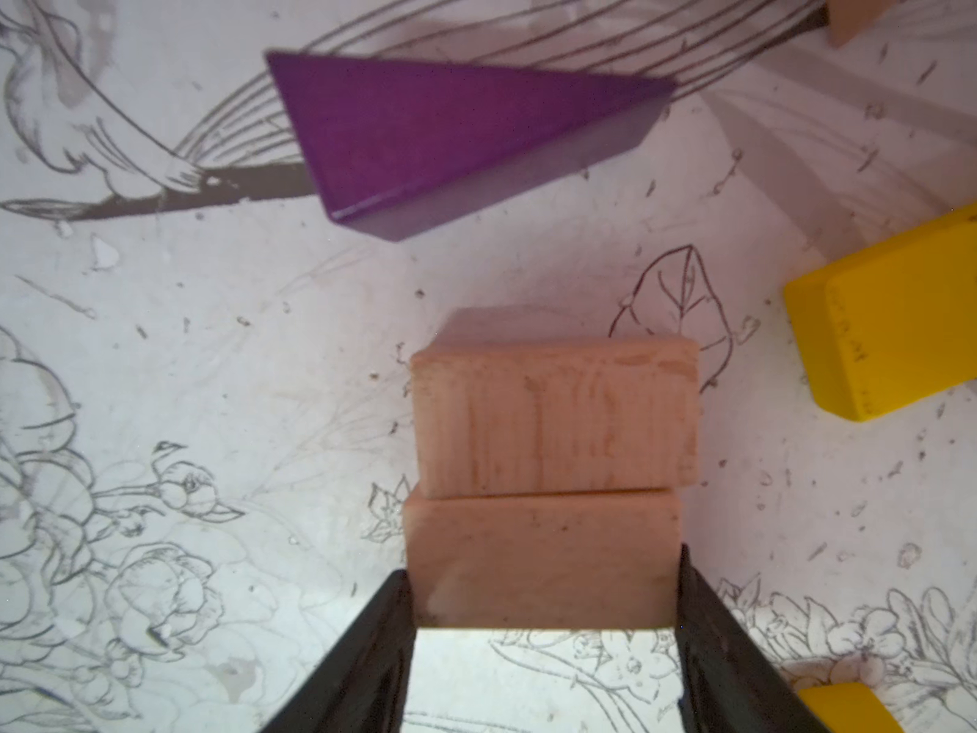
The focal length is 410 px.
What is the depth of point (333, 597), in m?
0.107
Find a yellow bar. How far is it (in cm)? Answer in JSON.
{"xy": [955, 297], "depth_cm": 8.3}
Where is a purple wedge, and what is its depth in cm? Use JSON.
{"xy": [448, 126], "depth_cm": 6.4}
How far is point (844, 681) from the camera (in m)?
0.112
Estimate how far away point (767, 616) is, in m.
0.109
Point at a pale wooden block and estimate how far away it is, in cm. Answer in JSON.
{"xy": [539, 539], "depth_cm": 8.8}
